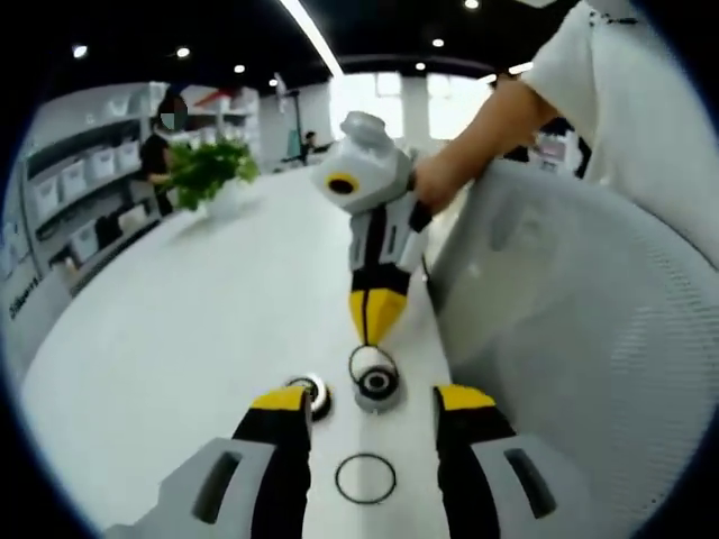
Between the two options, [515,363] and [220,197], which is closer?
[515,363]

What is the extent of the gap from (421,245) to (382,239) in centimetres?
4.7

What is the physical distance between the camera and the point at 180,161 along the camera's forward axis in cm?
53.4

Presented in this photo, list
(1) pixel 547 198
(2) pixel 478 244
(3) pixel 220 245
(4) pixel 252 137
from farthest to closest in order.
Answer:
(4) pixel 252 137 > (3) pixel 220 245 > (2) pixel 478 244 > (1) pixel 547 198

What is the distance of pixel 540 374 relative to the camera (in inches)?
5.70

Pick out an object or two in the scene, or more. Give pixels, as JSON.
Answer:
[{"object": "loose ring", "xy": [365, 477]}, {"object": "half-freed ring", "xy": [372, 356]}]

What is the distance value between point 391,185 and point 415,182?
47 millimetres

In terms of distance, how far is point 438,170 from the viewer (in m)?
0.232

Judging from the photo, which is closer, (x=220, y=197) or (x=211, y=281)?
(x=211, y=281)

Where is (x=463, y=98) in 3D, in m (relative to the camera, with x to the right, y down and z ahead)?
(2.033, -3.746, 3.699)

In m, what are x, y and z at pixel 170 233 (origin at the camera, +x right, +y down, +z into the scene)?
(-0.786, -0.172, 0.706)

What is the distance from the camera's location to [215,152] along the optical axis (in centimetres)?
57.5

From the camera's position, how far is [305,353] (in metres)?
0.235

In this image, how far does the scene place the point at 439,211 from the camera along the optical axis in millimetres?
258

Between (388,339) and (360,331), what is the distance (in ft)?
0.189

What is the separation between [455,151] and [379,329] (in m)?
0.213

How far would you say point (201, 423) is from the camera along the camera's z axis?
0.505 feet

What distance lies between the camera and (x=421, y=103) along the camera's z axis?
387.2 centimetres
